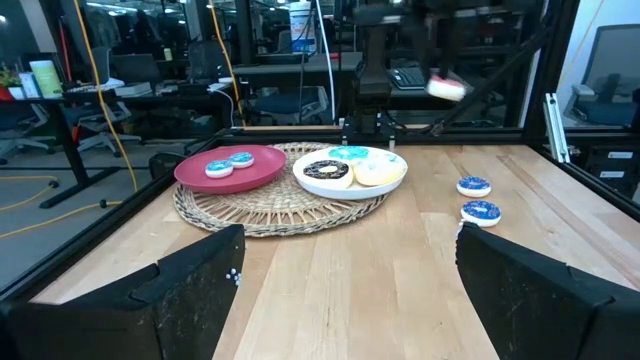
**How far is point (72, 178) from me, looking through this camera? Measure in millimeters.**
approx. 2656 mm

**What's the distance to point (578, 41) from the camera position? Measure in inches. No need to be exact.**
approx. 116 in

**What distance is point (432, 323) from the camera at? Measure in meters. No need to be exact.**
approx. 0.30 m

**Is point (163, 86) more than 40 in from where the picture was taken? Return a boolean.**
true

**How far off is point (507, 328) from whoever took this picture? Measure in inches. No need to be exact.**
approx. 3 in

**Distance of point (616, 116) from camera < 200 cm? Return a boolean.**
false

